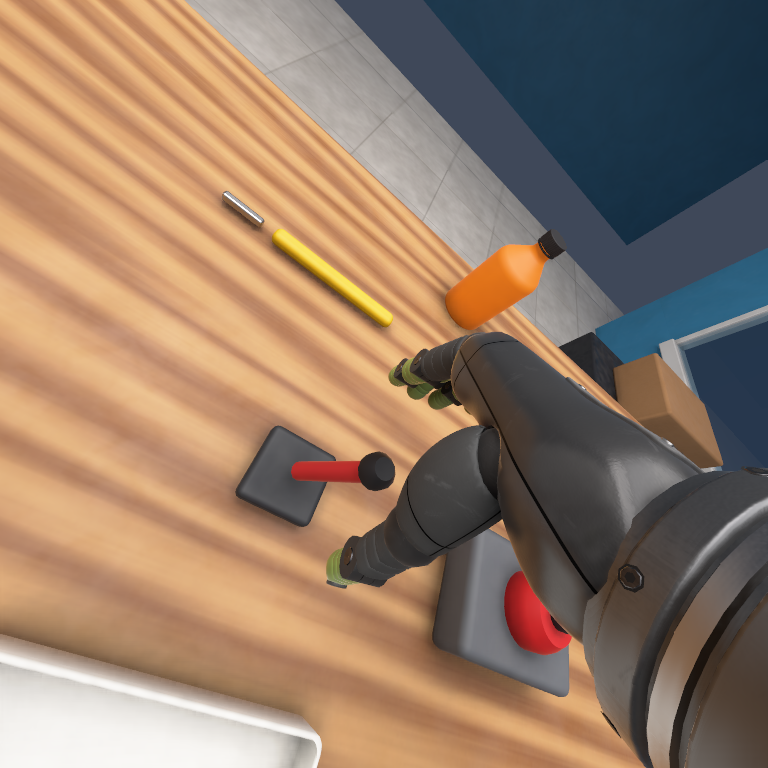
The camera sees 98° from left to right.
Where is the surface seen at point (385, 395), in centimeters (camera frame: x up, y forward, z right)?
(-1.4, 41.0, 0.2)

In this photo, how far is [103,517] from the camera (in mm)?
231

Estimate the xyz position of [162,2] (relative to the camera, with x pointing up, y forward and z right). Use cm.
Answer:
(51.3, 44.3, -29.8)

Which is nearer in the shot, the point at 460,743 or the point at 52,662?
the point at 52,662

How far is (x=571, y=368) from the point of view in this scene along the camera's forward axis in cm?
73.1

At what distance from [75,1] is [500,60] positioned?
5.917m

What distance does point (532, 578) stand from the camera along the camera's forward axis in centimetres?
7.6

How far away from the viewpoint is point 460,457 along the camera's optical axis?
9.6 cm

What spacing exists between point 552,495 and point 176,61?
632 mm

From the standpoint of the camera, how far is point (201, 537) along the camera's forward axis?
0.257 metres

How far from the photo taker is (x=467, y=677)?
0.336 metres

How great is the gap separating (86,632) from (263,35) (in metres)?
2.957

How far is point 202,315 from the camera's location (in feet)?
1.051

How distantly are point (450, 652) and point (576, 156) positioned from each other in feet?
21.405

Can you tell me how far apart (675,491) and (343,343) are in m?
0.364

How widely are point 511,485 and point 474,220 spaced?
119.59 inches

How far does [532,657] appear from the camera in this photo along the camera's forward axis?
0.328 meters

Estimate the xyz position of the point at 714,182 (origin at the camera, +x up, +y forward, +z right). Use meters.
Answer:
(2.862, 4.683, 4.694)

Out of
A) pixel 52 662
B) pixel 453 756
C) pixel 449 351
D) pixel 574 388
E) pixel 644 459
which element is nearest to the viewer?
pixel 644 459

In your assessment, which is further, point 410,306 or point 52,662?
point 410,306

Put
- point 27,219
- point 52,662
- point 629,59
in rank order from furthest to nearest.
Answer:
point 629,59 > point 27,219 > point 52,662

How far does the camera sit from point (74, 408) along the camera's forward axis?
0.243 m

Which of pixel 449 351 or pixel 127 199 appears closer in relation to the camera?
pixel 449 351
